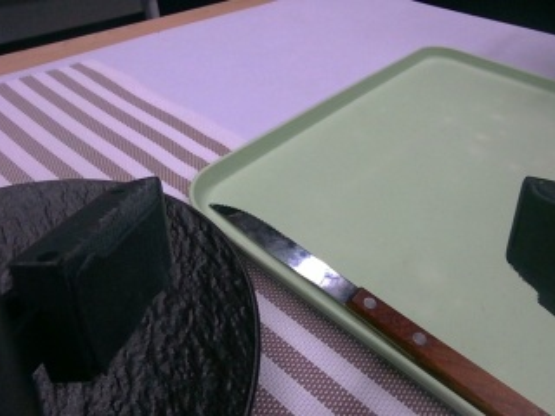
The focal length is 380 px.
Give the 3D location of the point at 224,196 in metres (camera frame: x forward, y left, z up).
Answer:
(0.247, 0.033, 0.007)

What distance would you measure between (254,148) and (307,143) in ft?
0.149

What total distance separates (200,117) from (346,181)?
0.143 meters

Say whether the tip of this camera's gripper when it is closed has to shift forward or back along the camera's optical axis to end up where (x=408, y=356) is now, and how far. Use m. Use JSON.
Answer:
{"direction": "forward", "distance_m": 0.056}

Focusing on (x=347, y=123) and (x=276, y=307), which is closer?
(x=276, y=307)

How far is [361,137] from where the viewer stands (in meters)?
0.302

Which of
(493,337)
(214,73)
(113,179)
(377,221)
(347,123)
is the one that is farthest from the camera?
(214,73)

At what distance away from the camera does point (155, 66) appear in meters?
0.396

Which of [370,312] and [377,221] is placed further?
[377,221]

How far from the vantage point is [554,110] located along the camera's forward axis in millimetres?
349

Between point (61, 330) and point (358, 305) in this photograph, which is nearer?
point (61, 330)

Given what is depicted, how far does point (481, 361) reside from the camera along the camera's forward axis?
167mm

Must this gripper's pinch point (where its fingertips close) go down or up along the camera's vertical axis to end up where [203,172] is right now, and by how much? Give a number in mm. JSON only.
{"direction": "up", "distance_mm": 25}

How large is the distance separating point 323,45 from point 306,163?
0.251m

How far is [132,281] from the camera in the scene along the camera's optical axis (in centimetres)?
7.6

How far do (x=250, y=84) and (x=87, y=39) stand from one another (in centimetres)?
22.0

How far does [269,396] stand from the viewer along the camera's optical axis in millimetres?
162

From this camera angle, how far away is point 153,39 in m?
0.453

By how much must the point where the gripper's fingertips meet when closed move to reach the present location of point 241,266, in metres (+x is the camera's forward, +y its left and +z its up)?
(0.073, 0.037, -0.026)

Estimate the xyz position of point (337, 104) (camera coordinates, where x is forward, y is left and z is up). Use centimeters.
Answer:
(33.0, -5.4, 9.2)

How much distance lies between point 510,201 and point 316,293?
0.161 metres

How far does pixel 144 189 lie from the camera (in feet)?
0.278

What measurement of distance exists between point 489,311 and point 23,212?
25.4cm

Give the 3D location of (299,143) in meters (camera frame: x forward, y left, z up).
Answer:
(0.294, -0.018, 0.051)

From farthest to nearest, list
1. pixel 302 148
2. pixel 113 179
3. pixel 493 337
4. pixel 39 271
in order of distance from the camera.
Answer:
pixel 302 148 > pixel 113 179 > pixel 493 337 > pixel 39 271

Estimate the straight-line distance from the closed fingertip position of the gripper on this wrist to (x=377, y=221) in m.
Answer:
0.131

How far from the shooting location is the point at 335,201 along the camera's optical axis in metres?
0.246
